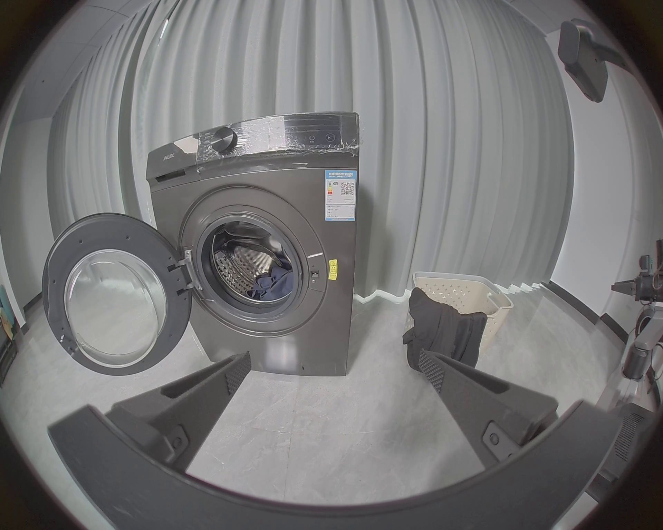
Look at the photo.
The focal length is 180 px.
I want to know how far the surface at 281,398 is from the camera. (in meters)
0.556 meters
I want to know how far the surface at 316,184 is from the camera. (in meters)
0.367 meters
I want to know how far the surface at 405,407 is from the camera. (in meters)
0.511 meters
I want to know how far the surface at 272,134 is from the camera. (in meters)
0.320 meters
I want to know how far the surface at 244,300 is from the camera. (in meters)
0.580 meters
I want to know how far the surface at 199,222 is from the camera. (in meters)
0.414 meters
